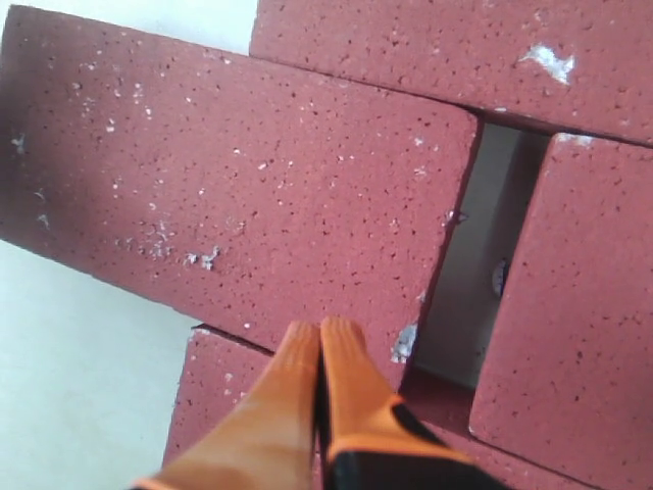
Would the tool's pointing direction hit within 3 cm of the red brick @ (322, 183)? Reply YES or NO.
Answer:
YES
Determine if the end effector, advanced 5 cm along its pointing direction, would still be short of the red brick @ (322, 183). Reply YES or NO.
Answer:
YES
